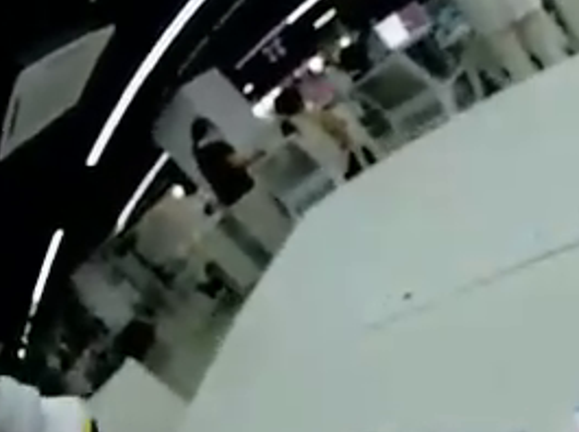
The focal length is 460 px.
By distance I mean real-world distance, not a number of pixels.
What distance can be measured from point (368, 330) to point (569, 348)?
0.246 metres

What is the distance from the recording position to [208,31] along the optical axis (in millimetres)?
5384

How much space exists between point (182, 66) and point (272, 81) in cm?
235.6

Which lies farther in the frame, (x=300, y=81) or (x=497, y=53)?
(x=300, y=81)

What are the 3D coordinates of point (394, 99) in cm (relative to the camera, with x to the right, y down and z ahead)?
(57.5, -70.5, 266.0)

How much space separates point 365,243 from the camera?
2.249 feet

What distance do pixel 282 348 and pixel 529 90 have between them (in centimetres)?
60.2

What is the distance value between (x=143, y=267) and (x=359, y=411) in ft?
17.859

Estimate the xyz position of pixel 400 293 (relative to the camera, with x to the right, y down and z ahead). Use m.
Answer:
(0.119, 0.083, 0.478)

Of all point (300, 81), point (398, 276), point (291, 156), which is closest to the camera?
point (398, 276)

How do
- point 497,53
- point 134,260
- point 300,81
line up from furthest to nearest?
point 134,260, point 300,81, point 497,53

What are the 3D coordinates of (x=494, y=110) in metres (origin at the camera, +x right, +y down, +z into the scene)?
(0.351, -0.205, 0.768)

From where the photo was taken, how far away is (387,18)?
309.7 cm

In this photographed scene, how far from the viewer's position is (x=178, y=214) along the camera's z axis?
530.8 cm

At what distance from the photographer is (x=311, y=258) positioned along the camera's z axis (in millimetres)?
839

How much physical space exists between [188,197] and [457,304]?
199.27 inches

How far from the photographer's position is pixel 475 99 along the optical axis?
8.609 feet

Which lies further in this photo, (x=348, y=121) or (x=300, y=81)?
(x=300, y=81)

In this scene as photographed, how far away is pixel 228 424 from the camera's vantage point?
0.576 meters

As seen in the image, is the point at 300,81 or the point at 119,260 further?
the point at 119,260

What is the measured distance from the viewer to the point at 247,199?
3.703 m

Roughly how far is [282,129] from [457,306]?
2637 millimetres

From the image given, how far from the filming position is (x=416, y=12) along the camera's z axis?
3.029 m
